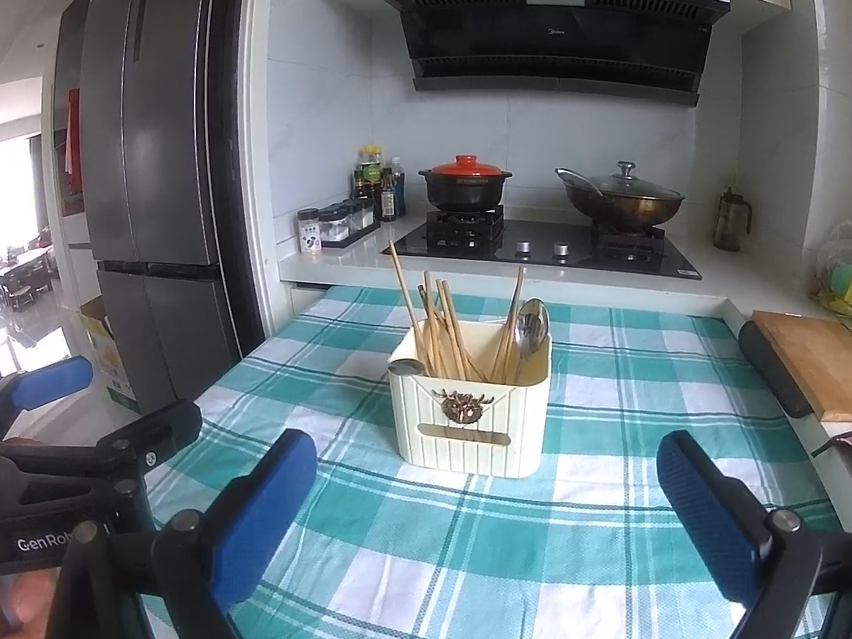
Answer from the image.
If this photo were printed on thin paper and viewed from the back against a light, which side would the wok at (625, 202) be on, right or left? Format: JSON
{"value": "left"}
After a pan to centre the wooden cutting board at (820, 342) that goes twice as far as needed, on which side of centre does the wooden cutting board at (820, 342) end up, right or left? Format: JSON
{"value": "left"}
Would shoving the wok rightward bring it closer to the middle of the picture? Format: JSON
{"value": "no"}
